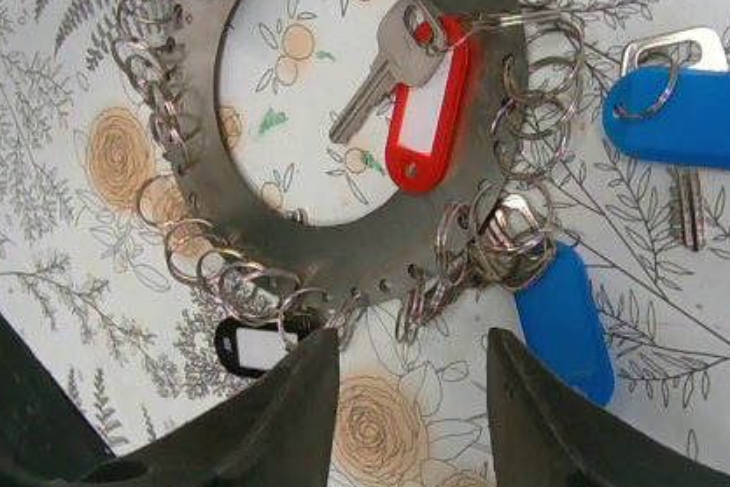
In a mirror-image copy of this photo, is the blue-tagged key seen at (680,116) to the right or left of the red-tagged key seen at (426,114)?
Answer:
left
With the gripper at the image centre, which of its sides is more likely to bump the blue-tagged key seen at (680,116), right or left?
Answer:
right
